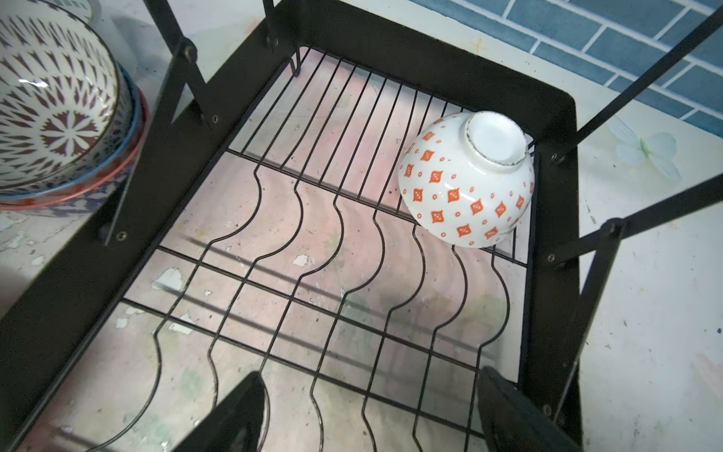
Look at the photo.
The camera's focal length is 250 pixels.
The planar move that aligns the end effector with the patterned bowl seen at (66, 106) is 22 cm left and 8 cm up.
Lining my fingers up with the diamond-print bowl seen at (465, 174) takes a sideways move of 8 cm right.
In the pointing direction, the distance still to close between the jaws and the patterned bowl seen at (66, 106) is 15 cm.
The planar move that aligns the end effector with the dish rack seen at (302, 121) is 6 cm left and 7 cm up.
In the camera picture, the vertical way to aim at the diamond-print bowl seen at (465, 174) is up.
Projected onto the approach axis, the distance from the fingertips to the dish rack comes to 22 cm.
